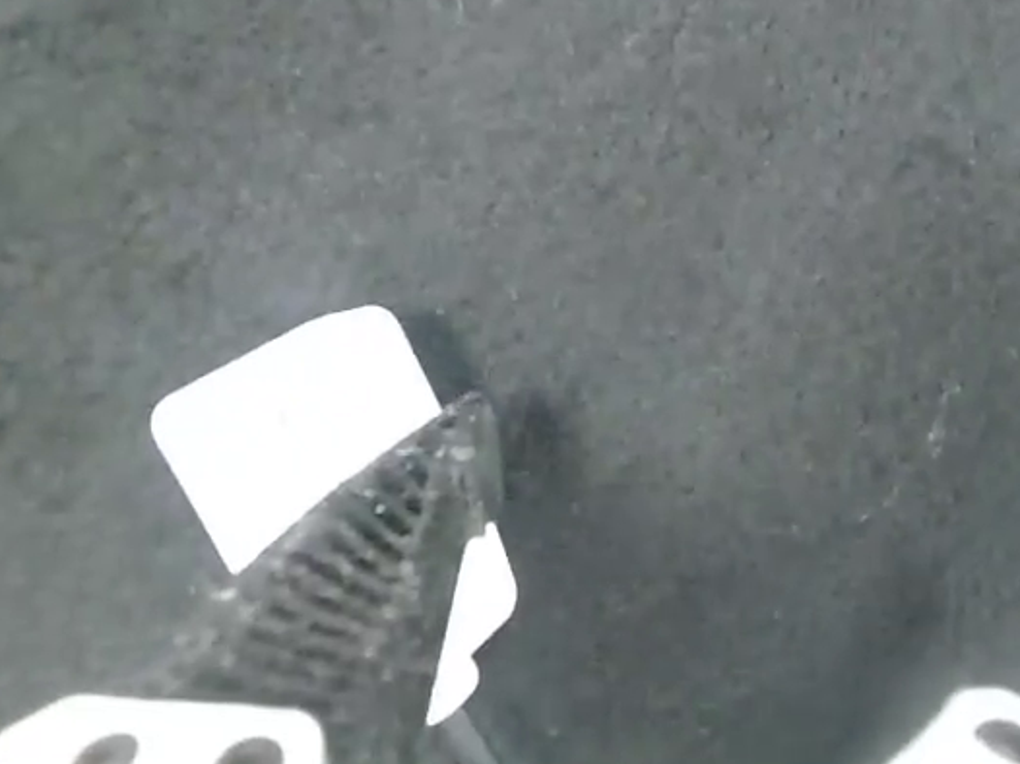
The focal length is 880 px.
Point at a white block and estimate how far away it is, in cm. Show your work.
Pixel: (293, 425)
Edges: (186, 493), (418, 360)
Size in the image = sqrt((418 - 186)**2 + (493 - 360)**2) = 267 px
Real size ~ 3.7 cm
Depth = focal length * real size / size in the image = 880 * 3.7 / 267 = 12.2 cm
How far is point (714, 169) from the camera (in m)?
0.135
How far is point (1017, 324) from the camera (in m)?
0.145
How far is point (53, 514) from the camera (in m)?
0.124
